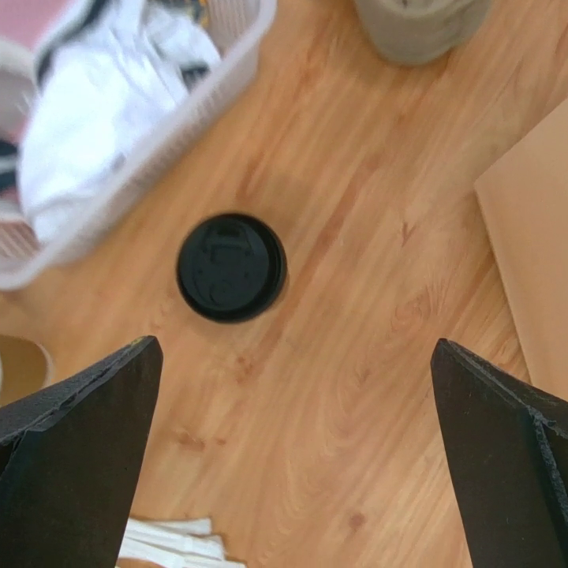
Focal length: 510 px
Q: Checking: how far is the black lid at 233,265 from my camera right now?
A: It's 39 cm away.
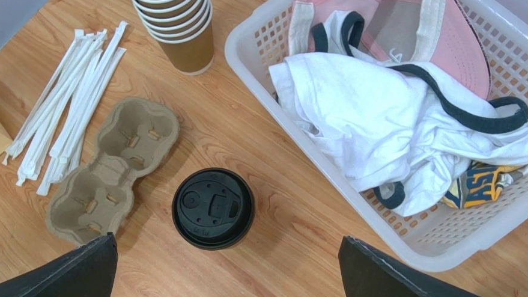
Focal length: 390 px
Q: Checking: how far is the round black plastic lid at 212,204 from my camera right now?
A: It's 40 cm away.
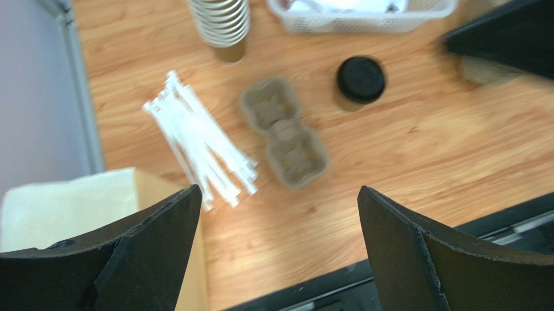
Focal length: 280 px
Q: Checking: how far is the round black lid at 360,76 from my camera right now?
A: It's 47 cm away.
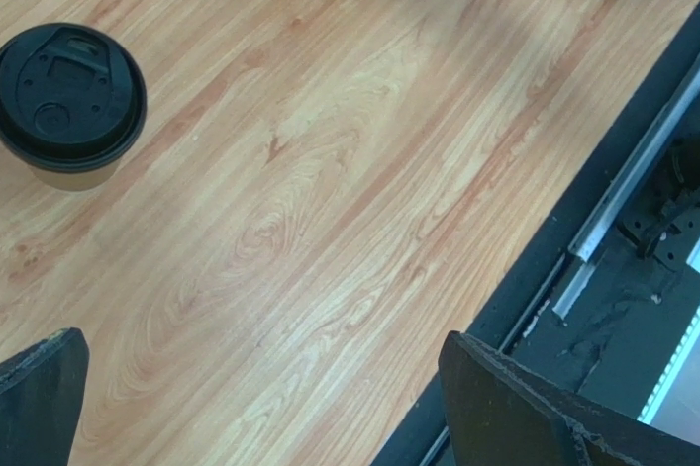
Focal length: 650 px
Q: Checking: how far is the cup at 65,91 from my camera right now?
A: It's 35 cm away.
